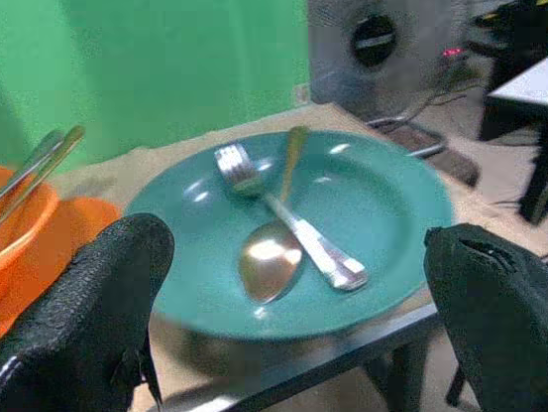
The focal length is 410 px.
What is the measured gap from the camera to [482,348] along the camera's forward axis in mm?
79

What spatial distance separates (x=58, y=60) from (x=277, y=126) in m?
0.242

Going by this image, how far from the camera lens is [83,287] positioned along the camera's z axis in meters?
0.065

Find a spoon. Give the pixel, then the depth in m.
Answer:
(267, 261), 0.261 m

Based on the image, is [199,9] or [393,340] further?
[199,9]

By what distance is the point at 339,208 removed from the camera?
0.303m

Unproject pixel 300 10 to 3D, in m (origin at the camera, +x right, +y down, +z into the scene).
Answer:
(0.030, -0.219, 0.448)

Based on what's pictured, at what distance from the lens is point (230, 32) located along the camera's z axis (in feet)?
1.404

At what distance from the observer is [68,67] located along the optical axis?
1.282ft

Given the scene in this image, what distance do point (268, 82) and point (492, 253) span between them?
0.427 meters

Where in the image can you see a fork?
(241, 166)

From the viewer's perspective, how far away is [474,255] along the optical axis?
0.082 m

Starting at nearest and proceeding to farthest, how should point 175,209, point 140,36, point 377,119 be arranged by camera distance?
1. point 175,209
2. point 140,36
3. point 377,119

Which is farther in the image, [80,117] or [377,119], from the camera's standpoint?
[377,119]

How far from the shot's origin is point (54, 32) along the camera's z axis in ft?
1.225

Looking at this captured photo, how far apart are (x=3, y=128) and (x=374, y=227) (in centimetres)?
37.4

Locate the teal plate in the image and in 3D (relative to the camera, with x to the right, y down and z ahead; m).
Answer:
(340, 210), at (0.049, 0.004, 0.302)

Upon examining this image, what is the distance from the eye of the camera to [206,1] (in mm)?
405

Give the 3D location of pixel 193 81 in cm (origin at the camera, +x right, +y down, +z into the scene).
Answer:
(-8.9, -13.7, 44.1)

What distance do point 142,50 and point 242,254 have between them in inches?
10.29
